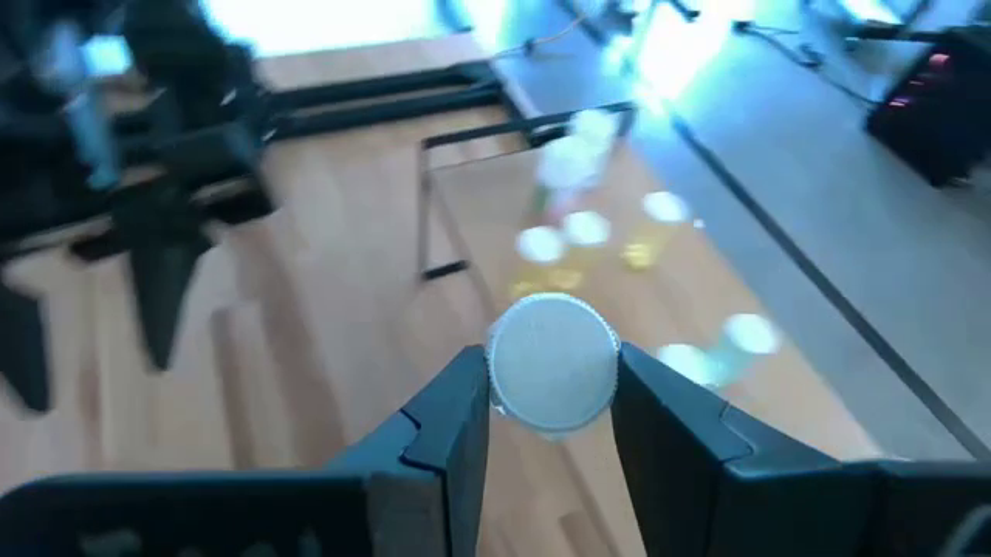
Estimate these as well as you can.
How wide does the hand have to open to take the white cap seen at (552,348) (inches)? 1.0in
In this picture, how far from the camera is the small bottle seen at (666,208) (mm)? 344mm
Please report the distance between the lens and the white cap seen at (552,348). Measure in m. 0.098m
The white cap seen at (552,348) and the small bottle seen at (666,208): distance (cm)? 27.3cm
